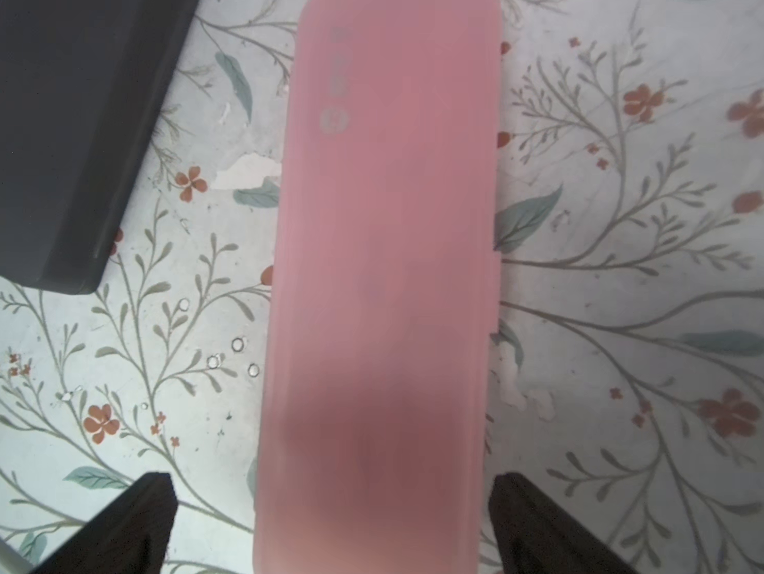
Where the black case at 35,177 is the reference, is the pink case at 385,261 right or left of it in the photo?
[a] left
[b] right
b
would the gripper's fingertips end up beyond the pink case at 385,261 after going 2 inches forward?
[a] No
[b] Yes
a
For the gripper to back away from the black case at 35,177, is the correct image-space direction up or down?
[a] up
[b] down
b
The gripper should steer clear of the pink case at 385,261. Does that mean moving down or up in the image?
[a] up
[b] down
b
